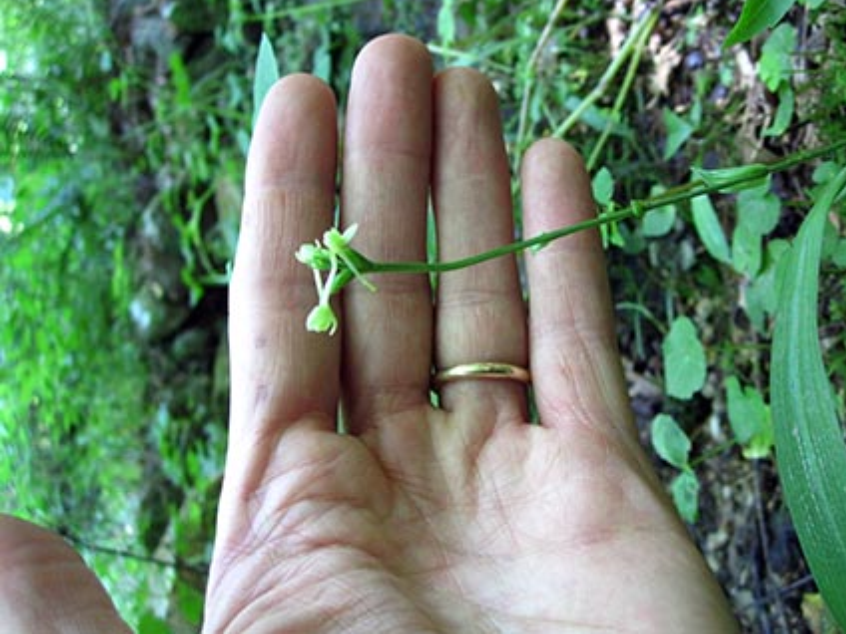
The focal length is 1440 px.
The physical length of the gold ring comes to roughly 2.3 centimeters.
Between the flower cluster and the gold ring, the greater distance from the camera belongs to the gold ring.
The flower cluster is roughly 1.4 centimeters across.
